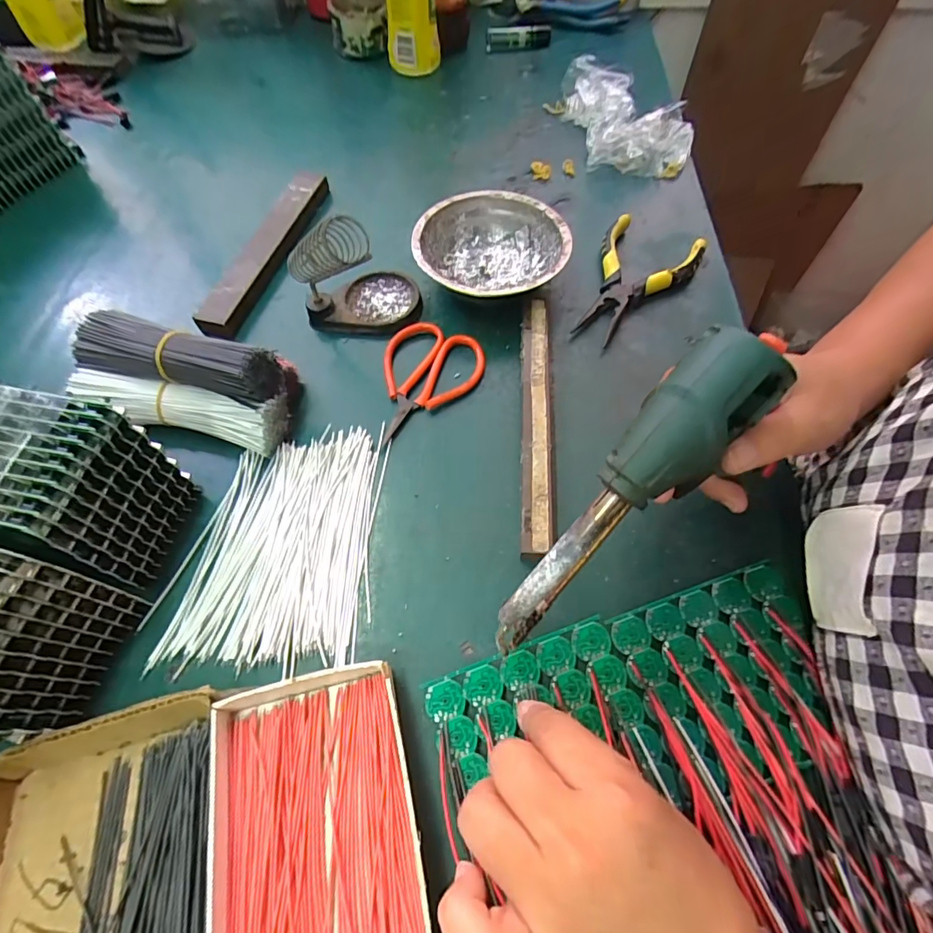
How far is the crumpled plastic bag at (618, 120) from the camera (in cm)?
51.4
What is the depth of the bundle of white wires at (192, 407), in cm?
34.3
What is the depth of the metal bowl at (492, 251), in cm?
41.4
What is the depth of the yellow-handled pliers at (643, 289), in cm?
40.9
